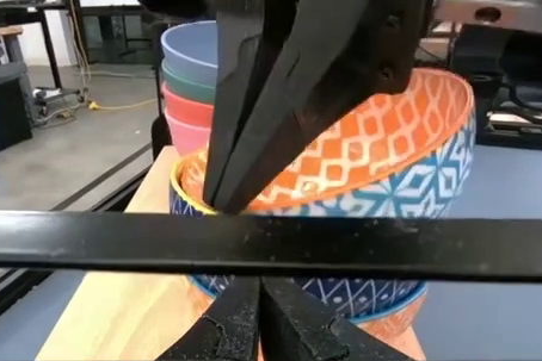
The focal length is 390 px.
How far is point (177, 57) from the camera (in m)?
0.259
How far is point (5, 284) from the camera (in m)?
0.297
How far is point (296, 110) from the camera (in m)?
0.122
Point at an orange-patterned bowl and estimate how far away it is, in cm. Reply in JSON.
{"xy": [381, 131], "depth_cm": 18.0}
